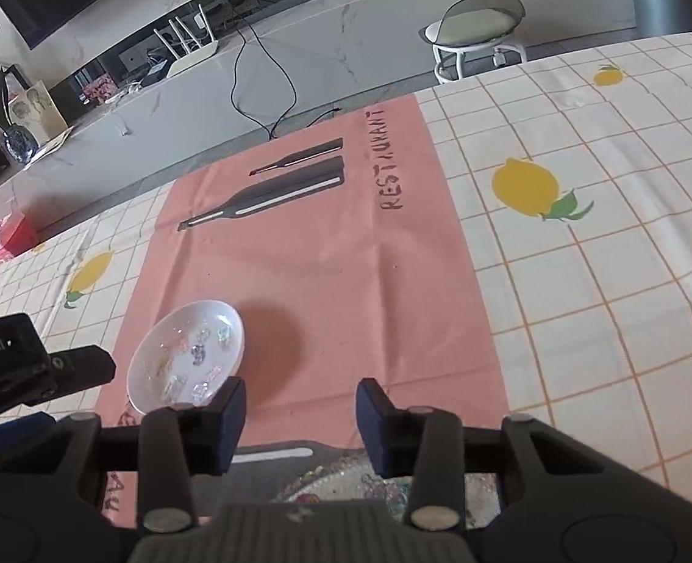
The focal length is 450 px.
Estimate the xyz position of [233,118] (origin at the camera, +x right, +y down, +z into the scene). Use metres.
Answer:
(-0.368, -0.544, 1.420)

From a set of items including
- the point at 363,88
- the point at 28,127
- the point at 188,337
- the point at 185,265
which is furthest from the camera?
the point at 28,127

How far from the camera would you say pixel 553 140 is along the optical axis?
0.320 m

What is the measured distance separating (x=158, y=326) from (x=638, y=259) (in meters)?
0.326

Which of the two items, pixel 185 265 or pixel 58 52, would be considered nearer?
pixel 185 265

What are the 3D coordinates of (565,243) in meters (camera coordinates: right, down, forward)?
(0.135, -0.023, 0.257)

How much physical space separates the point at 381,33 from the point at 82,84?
3.979 ft

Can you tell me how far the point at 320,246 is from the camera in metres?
0.333

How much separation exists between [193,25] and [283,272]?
4.654ft

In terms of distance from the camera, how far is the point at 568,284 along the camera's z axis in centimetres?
23.9

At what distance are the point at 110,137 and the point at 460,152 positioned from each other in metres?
1.492

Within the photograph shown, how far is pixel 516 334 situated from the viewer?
9.15 inches

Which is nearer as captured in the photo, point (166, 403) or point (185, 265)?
point (166, 403)

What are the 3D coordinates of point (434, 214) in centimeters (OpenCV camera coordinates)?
(6.2, -4.6, 31.4)

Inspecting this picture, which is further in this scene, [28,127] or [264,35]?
[28,127]

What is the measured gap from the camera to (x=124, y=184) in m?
1.576

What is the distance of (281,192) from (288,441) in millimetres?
231

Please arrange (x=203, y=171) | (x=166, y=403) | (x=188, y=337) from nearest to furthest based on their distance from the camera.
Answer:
(x=166, y=403), (x=188, y=337), (x=203, y=171)

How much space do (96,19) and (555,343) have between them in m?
1.790

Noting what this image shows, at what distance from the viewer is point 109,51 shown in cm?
142.5

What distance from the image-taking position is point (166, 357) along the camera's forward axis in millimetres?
309

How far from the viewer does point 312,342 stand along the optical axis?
0.278 meters

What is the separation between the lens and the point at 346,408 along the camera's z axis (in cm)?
24.0
